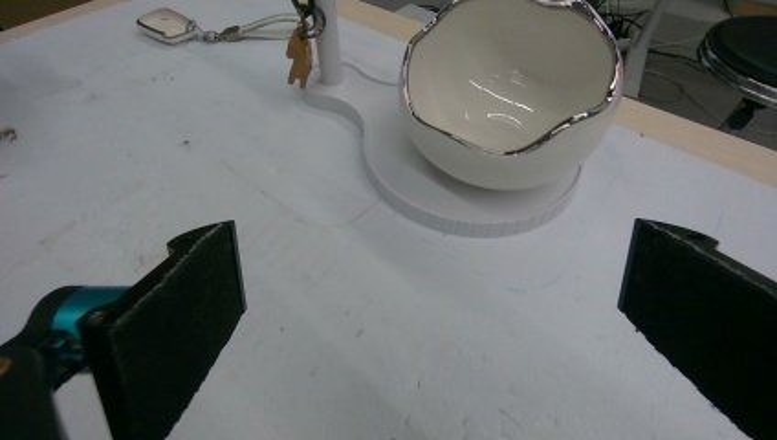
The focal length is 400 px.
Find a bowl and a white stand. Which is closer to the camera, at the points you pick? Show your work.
Bowl: at (510, 79), depth ~ 29.4 cm
White stand: at (457, 208), depth ~ 26.5 cm
Comparison: 26.5 < 29.4
Answer: white stand
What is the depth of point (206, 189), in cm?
29.5
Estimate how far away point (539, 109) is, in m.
0.289
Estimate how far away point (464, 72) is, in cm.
29.4
